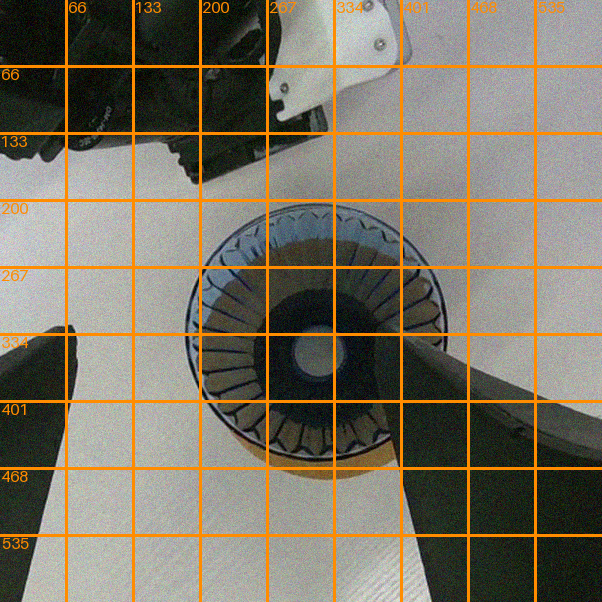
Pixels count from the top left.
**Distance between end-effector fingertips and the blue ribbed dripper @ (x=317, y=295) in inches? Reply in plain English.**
5.0 in, roughly.

